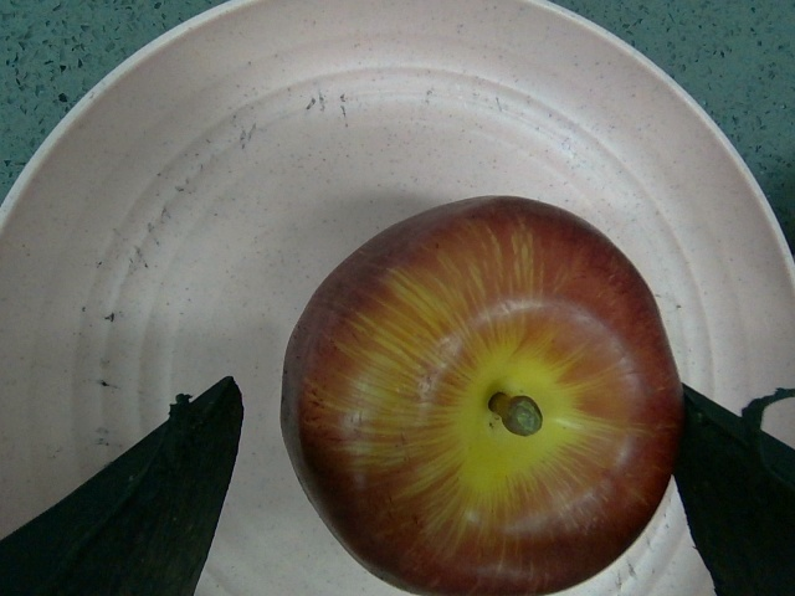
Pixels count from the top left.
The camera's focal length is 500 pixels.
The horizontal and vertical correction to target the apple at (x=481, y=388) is 0.3 cm to the right and 1.7 cm up.
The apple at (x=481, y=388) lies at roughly 7.8 cm from the camera.
